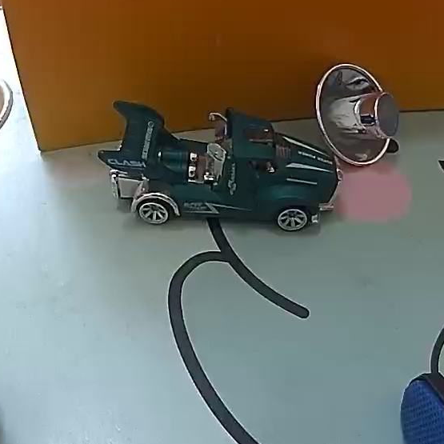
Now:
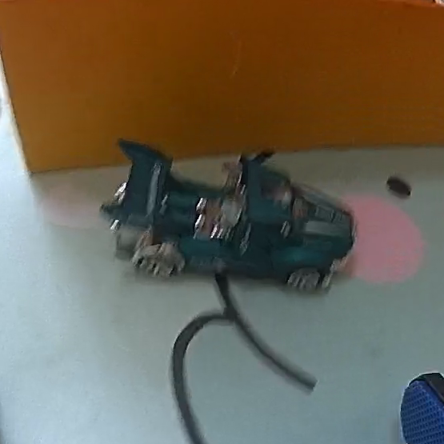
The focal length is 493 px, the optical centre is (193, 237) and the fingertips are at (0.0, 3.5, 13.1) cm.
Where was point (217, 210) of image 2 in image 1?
[207, 159]
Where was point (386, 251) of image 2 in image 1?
[375, 196]
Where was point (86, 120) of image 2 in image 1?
[88, 93]
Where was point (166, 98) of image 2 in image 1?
[160, 71]
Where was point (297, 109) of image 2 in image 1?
[281, 74]
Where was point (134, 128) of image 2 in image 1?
[131, 99]
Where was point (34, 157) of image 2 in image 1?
[43, 131]
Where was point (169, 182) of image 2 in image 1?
[162, 138]
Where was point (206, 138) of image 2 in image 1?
[200, 111]
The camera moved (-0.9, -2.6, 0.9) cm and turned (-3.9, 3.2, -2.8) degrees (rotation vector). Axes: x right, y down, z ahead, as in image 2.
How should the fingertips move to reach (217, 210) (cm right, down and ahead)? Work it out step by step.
Same point in image 1: (207, 159)
Lens distortion: small
Without the rotation = (207, 159) rotated by (3.9, -3.2, 2.8) degrees = (184, 124)
Disparity in y = 124 - 210 = -86 px
Pixels from centre = 124 - 237 = -113 px
Depth = (focal length * move down - pixels from centre * move ahead) / disparity = (493 * (-2.6) - (-113) * 0.9) / (-86) = (-1281.8 - (-101.7)) / (-86) = -1180.1 / (-86) = 13.7 cm
Right of the camera = (x - centre x) * depth / focal length = (217 - 193) * 13.7 / 493 = 0.7 cm
Down from the camera = (y - centre y) * depth / focal length = (210 - 237) * 13.7 / 493 = -0.8 cm
From the fingertips = (right, down, depth) - fingertips = (0.7, -0.8, 13.7) - (0.0, 3.5, 13.1) = (0.7, -4.3, 0.6) cm
Between the fingers? no
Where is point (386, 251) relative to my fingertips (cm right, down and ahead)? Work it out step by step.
Same point in image 1: (375, 196)
Lens distortion: large, but it has little effect on this depth
Without the rotation = (375, 196) rotated by (3.9, -3.2, 2.8) degrees = (348, 171)
Disparity in y = 171 - 251 = -80 px
Pixels from centre = 171 - 237 = -66 px
Depth = (focal length * move down - pixels from centre * move ahead) / disparity = (493 * (-2.6) - (-66) * 0.9) / (-80) = (-1281.8 - (-59.4)) / (-80) = -1222.4 / (-80) = 15.3 cm
Right of the camera ≈ 6.3 cm
Down from the camera ≈ 0.5 cm
From the fingertips = (right, down, depth) - fingertips = (6.3, 0.5, 15.3) - (0.0, 3.5, 13.1) = (6.3, -3.0, 2.2) cm
Between the fingers? no
